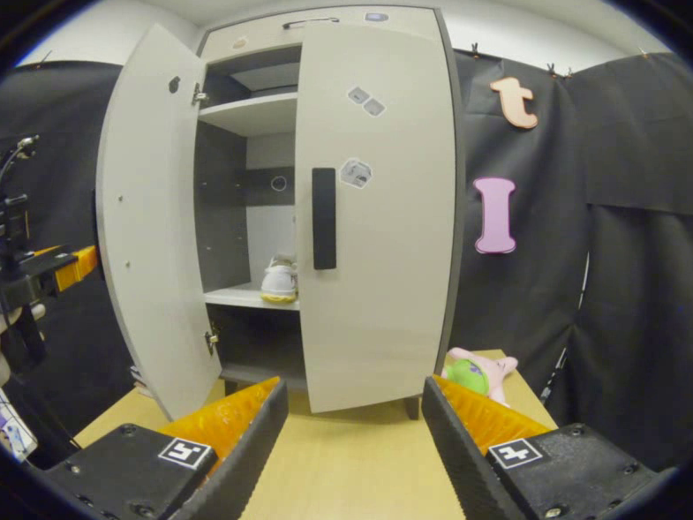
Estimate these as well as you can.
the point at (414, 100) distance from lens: 323mm
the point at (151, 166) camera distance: 314mm
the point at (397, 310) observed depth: 392mm
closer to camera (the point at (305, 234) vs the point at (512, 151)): the point at (305, 234)
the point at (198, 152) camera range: 433mm
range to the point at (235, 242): 610mm
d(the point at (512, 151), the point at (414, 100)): 629mm
